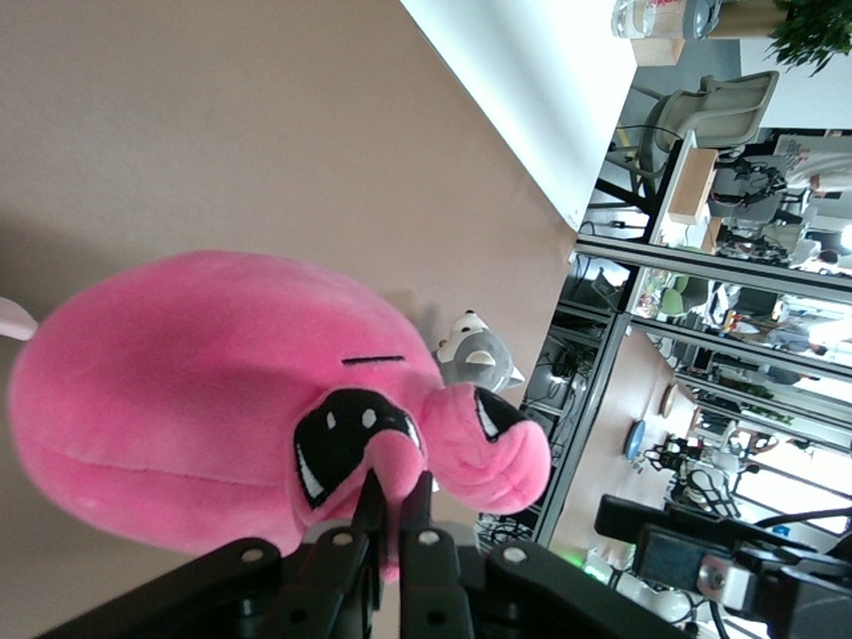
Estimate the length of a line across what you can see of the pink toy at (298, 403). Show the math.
True size ~ 18.8 cm
Edges: (9, 399), (510, 406)
Size in pixels = sqrt((510 - 9)**2 + (406 - 399)**2) = 501 px
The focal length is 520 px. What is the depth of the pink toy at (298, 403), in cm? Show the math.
Distance = focal length * true size / size in pixels = 520 * 18.8 / 501 = 19.5 cm
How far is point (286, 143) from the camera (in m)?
0.533
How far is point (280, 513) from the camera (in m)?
0.186
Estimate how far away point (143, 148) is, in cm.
42.6
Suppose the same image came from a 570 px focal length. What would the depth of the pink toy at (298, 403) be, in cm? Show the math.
Distance = focal length * true size / size in pixels = 570 * 18.8 / 501 = 21.4 cm
